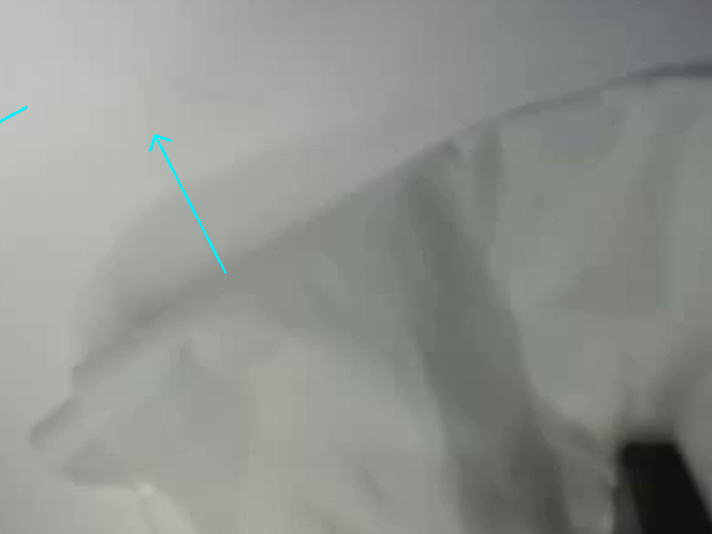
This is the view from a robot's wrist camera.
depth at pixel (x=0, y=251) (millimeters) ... 184
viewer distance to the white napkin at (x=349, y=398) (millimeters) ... 171
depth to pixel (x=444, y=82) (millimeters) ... 169
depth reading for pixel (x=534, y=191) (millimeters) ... 165
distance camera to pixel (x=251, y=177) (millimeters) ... 176
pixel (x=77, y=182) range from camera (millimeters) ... 180
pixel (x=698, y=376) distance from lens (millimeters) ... 159
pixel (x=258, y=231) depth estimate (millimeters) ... 177
